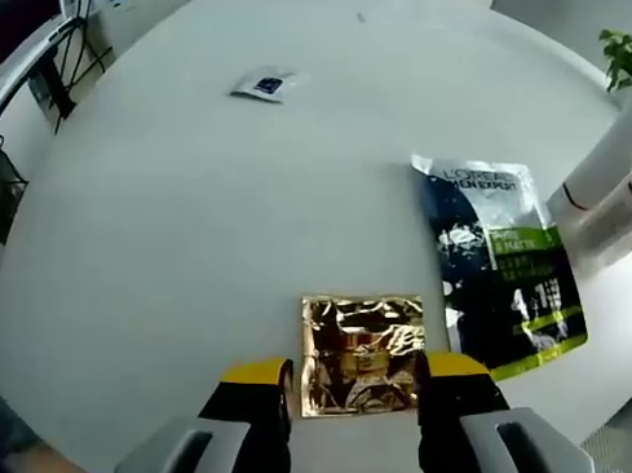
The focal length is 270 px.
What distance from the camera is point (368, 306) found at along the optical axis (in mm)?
138

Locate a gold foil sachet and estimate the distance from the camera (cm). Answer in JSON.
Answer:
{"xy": [363, 352], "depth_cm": 12.7}

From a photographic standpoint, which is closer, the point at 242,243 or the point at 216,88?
the point at 242,243

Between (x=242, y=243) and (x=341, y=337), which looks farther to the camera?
(x=242, y=243)

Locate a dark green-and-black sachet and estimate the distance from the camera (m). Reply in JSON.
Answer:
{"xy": [502, 265], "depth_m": 0.143}

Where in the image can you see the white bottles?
(624,177)

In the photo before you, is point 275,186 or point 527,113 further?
point 527,113

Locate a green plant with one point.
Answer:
(631, 52)

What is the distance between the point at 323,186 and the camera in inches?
6.90

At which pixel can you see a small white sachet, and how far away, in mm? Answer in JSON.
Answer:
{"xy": [265, 84], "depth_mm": 232}

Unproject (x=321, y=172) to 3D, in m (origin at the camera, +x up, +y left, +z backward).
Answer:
(0.043, -0.003, -0.181)

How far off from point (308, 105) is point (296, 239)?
0.420 ft

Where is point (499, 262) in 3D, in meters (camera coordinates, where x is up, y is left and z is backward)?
(-0.018, -0.115, -0.144)

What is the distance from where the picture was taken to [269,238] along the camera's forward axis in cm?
15.9

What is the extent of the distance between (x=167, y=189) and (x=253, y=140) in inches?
2.96

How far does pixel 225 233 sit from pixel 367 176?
0.326 ft

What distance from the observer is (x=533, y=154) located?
0.654 feet

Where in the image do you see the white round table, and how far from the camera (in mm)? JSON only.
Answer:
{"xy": [191, 216], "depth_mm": 166}

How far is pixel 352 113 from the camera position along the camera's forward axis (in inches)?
8.34

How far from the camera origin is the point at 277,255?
15.4cm

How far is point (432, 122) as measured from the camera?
0.688 ft

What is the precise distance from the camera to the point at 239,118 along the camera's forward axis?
0.691 feet

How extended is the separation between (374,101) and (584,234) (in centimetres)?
21.1
